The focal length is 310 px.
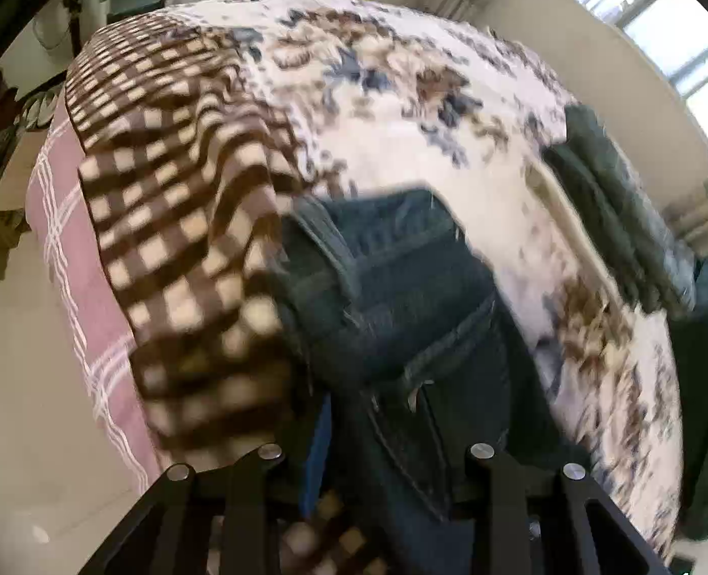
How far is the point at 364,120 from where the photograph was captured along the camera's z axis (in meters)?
0.260

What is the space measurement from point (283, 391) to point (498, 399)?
0.430ft

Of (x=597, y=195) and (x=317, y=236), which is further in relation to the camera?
(x=597, y=195)

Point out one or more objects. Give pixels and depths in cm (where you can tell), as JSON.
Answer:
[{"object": "jeans", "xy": [402, 296], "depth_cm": 14.0}, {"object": "pink plaid sheet", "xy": [63, 231]}, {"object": "brown checked blanket", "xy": [179, 231], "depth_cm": 16.1}]

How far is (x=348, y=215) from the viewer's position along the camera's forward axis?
149 mm

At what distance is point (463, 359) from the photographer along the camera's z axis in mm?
163

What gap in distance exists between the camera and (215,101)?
19.7 cm

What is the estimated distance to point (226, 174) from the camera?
0.547 feet

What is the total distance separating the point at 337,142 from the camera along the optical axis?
235mm

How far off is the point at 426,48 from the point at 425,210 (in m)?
0.477

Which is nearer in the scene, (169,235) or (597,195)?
(169,235)

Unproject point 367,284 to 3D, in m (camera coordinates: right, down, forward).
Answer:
(0.006, -0.001, 0.133)

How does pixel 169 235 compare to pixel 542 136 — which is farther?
pixel 542 136

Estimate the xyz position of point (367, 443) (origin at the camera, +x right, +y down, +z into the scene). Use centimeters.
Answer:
(0.5, 6.5, 11.9)

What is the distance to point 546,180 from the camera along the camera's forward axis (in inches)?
14.30

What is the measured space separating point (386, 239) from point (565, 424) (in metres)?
0.236

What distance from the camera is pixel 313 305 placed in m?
0.121

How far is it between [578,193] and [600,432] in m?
0.319
